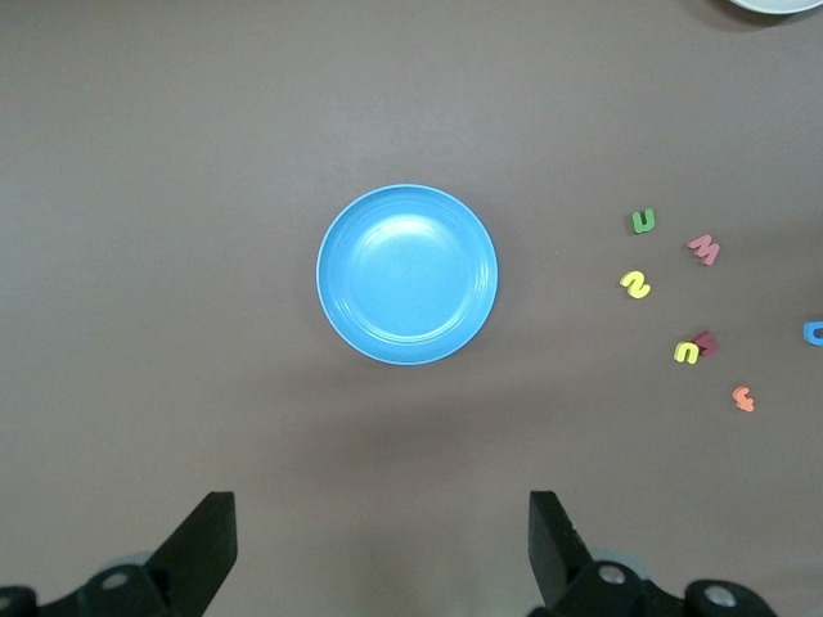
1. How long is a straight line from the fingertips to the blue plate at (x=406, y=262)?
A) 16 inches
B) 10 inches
A) 16 inches
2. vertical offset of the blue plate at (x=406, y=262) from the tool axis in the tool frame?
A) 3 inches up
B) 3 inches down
A) 3 inches up
